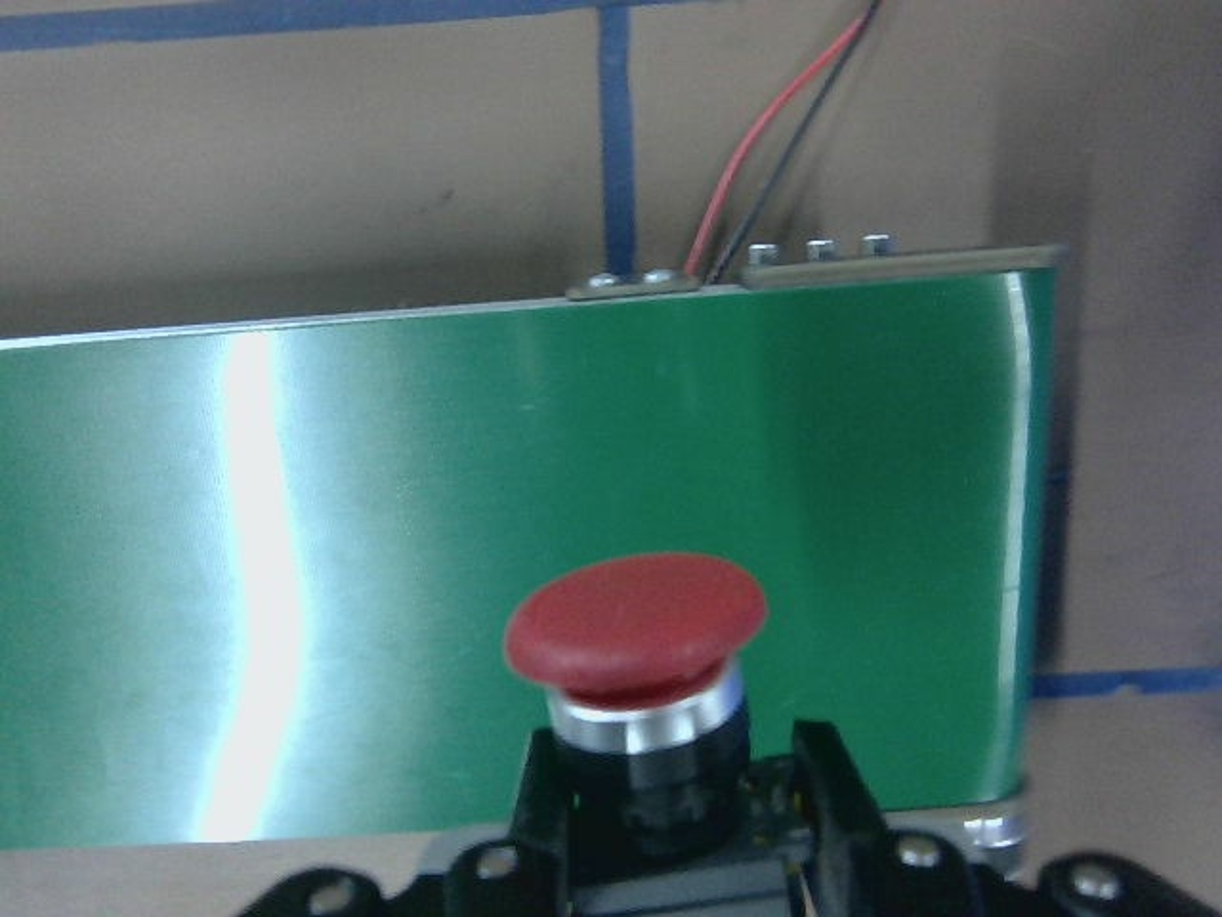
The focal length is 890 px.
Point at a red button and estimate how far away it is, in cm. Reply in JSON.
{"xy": [631, 631], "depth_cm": 14.1}
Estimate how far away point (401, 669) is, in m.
0.251
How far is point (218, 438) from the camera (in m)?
0.236
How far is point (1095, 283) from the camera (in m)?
0.290
